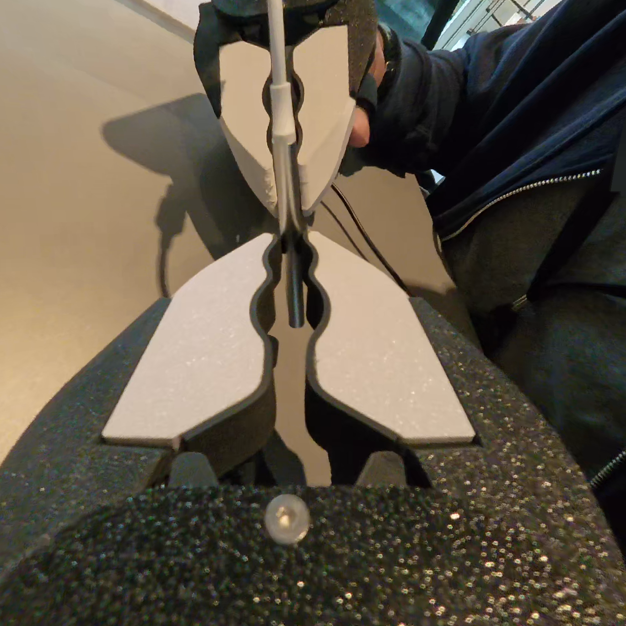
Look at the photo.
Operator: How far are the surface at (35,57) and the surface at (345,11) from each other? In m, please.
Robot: 0.177
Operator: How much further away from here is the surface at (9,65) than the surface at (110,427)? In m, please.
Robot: 0.109
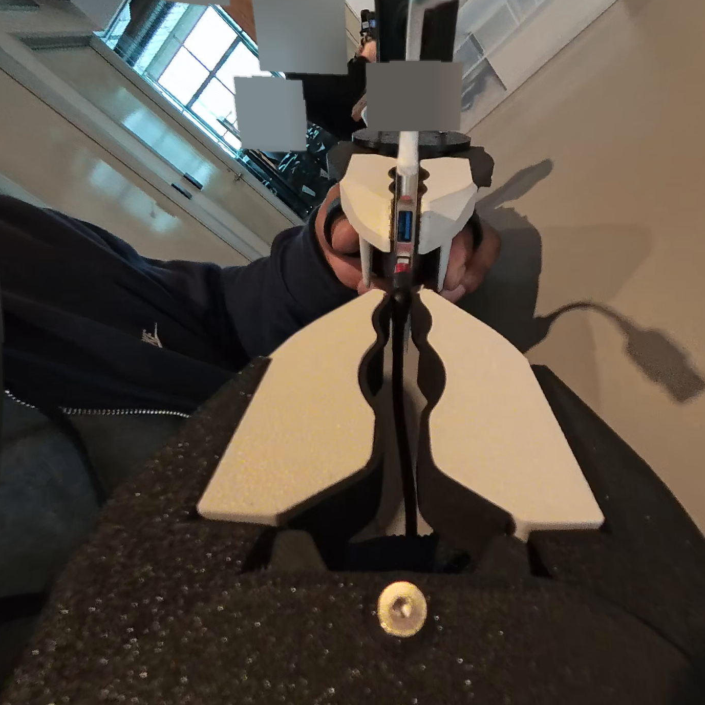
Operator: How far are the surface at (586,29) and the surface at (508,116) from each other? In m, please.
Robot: 0.120
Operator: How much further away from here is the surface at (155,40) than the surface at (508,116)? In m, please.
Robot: 3.836
